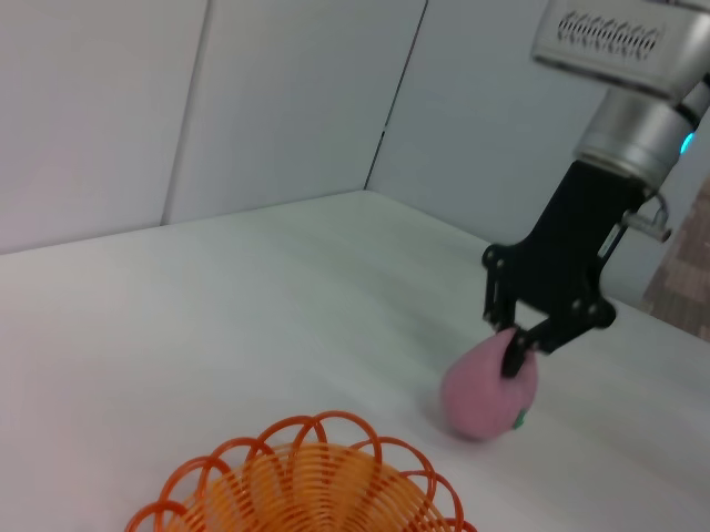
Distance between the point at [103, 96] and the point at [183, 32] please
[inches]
3.1 inches.
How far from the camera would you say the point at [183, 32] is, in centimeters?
49.4 centimeters.
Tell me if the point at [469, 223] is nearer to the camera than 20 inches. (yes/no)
No.
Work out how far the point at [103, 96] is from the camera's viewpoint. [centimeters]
46.3 centimeters.
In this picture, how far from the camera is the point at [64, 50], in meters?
0.421 meters.
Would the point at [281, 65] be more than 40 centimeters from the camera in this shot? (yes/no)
Yes.
